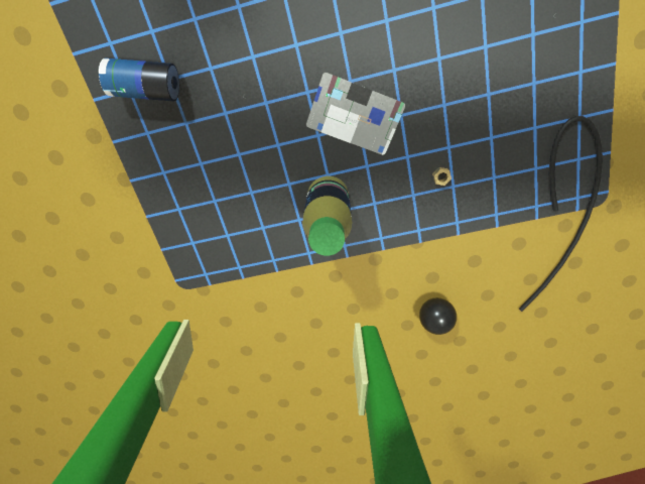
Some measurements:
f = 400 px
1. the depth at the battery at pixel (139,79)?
Close to 358 mm.
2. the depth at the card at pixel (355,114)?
Close to 397 mm.
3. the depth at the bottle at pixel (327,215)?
Close to 341 mm.
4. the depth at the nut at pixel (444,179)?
Close to 418 mm.
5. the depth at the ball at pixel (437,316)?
Close to 450 mm.
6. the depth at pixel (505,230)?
Close to 446 mm.
